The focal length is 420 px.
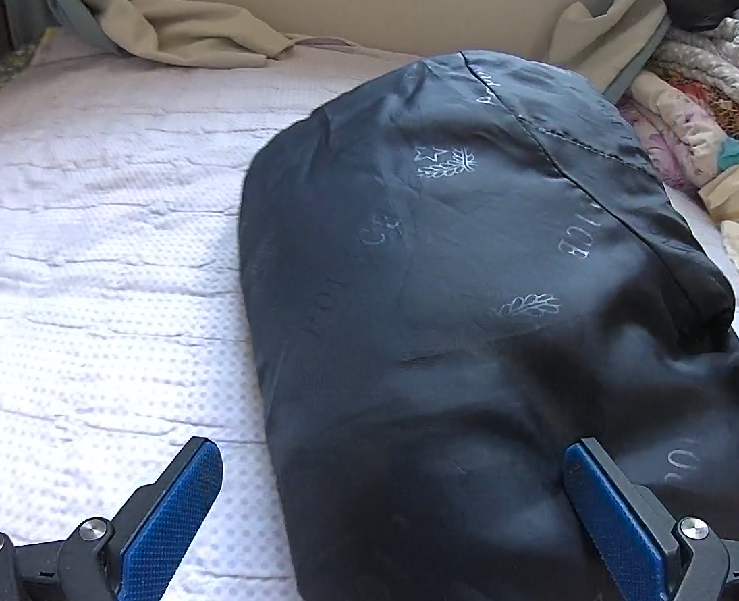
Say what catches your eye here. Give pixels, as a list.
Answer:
- white textured mattress cover [30,284]

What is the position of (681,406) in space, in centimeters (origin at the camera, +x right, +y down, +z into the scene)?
(9.8, 3.2, 10.1)

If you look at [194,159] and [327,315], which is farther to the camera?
[194,159]

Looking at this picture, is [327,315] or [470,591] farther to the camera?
[327,315]

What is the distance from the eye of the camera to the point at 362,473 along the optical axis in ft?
0.367

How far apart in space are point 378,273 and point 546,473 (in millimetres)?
88

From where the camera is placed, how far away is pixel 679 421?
0.099m

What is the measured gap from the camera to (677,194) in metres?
0.617

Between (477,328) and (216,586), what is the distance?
0.162 m

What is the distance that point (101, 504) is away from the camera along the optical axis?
0.160 meters

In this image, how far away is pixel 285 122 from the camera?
18.55 inches

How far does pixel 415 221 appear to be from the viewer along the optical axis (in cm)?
15.4

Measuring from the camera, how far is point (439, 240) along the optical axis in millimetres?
146

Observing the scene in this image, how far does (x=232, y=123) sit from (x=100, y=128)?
18.2 centimetres

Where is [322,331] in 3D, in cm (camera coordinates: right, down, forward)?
(-1.7, 1.1, 15.0)

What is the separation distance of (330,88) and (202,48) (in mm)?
261

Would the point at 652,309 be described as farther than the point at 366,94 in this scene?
No

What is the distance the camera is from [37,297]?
0.243m
